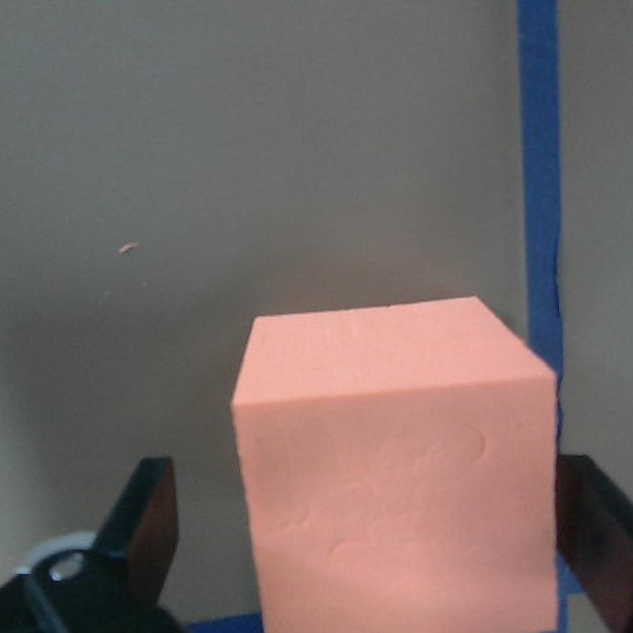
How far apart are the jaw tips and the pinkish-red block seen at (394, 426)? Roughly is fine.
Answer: 4 centimetres
